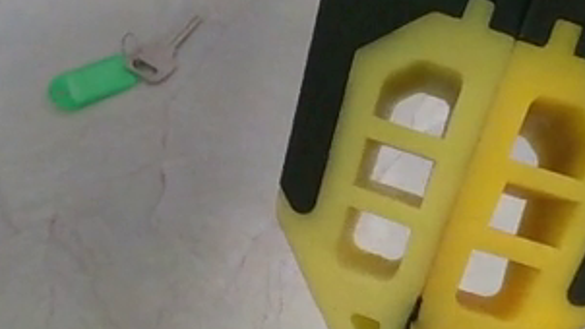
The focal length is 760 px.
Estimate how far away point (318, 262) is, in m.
0.115
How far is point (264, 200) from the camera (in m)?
0.357
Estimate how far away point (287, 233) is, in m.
0.115
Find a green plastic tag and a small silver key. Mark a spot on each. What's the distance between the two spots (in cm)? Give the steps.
Green plastic tag: at (105, 78), depth ≈ 39.3 cm
Small silver key: at (152, 60), depth ≈ 40.1 cm
Difference in the image plane ≈ 2.5 cm
Depth difference = 40.1 − 39.3 = 0.8 cm
Straight-line distance = √(difference in the image plane² + depth difference²) = √(2.5² + 0.8²) = 2.6 cm
